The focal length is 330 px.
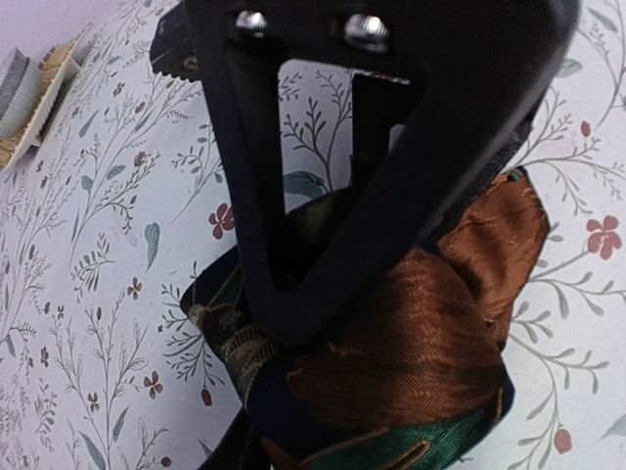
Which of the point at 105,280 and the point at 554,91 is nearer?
the point at 554,91

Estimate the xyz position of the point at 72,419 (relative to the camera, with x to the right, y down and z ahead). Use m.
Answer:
(-0.163, 0.130, 0.163)

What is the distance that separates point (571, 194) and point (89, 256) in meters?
0.272

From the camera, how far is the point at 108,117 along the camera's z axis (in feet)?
0.786

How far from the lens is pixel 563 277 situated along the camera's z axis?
97mm

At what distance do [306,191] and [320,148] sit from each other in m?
0.022

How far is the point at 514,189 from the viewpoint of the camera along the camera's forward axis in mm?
98

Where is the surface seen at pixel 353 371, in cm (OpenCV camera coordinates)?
(0.9, 2.8, 6.2)

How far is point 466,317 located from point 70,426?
0.251 meters

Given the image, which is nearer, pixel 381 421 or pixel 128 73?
pixel 381 421

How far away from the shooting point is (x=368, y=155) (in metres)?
0.113

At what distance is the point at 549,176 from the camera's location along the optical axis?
0.357 feet

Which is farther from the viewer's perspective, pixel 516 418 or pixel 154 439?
pixel 154 439

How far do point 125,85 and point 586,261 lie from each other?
33.6cm

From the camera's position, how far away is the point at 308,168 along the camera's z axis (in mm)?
149

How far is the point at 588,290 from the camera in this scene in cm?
9.2

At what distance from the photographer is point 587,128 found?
0.347 feet

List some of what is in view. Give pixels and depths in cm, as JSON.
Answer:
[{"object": "roll", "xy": [420, 334], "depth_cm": 6.0}]
